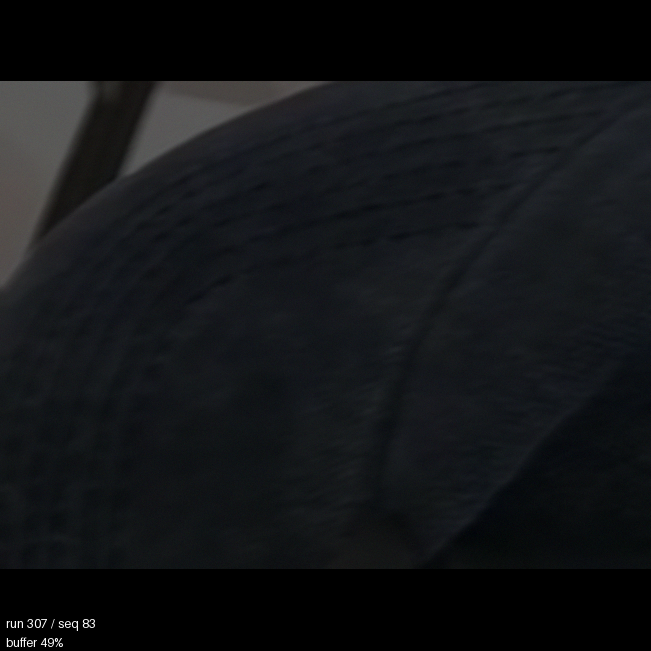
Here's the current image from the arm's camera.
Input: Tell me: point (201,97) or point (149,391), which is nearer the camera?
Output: point (149,391)
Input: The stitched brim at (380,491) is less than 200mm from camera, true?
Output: yes
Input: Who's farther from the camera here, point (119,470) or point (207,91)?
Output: point (207,91)
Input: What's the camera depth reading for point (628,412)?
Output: 105mm
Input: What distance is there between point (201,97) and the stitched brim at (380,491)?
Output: 3887mm
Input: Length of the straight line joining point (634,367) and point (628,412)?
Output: 5mm
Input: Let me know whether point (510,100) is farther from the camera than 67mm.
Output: yes
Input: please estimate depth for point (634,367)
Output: 104mm
